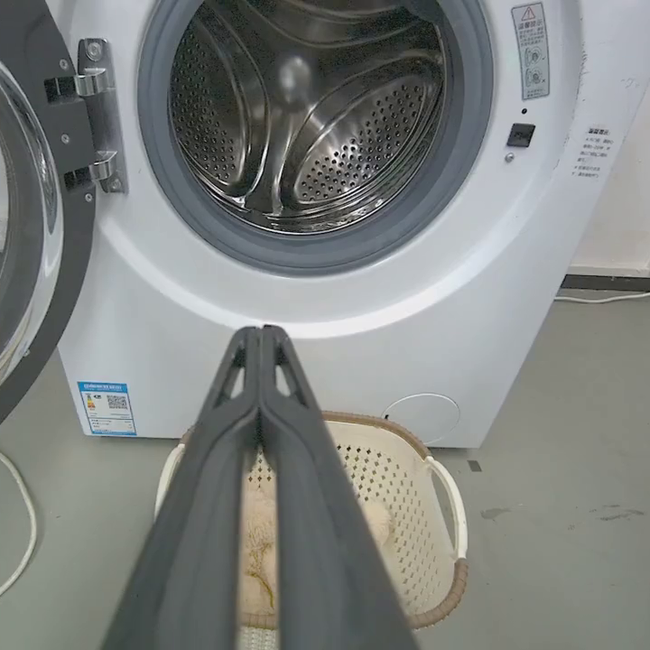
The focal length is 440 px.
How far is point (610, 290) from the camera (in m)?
1.136
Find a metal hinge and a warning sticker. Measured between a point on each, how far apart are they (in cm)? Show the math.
Metal hinge: at (97, 73), depth ≈ 40.0 cm
Warning sticker: at (105, 395), depth ≈ 61.8 cm
Difference in the image plane ≈ 34.3 cm
Depth difference = 61.8 − 40.0 = 21.8 cm
Distance = √(difference in the image plane² + depth difference²) = √(34.3² + 21.8²) = 40.6 cm
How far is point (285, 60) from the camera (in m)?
0.725
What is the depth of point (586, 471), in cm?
68.7
